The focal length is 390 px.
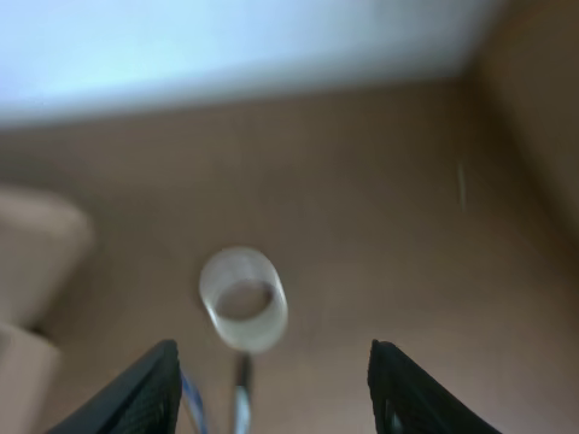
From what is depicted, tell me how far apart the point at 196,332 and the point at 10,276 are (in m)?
0.232

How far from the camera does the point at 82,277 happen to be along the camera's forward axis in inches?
18.24

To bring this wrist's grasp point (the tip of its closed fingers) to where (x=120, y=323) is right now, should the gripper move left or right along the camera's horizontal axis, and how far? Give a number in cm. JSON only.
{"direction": "left", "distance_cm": 19.3}

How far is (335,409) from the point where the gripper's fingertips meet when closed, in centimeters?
39.0

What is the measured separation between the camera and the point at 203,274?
1.593 ft

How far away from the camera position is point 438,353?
48.0 cm

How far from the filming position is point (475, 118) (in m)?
0.670

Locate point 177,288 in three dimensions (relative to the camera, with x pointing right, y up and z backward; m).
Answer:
(-0.136, -0.087, -0.473)

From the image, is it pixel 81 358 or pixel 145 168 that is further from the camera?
pixel 145 168

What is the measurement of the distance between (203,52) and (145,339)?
0.396 m

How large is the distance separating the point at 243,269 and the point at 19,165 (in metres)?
0.339

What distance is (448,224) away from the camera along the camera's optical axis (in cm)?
56.6

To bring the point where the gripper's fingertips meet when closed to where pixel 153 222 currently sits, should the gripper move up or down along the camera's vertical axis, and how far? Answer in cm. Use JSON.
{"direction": "up", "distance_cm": 2.7}

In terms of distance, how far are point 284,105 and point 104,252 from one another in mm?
348

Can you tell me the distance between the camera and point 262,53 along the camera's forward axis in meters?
0.589

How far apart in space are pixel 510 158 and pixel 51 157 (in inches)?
27.46

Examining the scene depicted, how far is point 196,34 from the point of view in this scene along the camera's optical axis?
526 millimetres

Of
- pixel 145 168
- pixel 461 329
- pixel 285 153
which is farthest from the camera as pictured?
pixel 285 153

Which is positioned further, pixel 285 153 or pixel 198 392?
pixel 285 153

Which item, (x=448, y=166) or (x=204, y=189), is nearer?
(x=204, y=189)

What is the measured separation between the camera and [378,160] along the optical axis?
0.602 metres

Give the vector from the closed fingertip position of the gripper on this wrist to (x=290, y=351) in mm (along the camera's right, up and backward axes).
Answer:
(4, -123, -363)

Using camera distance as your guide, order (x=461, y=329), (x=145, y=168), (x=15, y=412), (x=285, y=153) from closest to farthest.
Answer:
(x=15, y=412) < (x=461, y=329) < (x=145, y=168) < (x=285, y=153)

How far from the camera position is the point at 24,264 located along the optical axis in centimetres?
46.0

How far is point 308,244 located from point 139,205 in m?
0.231

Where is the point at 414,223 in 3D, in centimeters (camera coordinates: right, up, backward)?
(17.6, -0.9, -56.0)

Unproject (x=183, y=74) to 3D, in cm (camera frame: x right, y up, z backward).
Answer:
(-15.9, 21.4, -57.9)
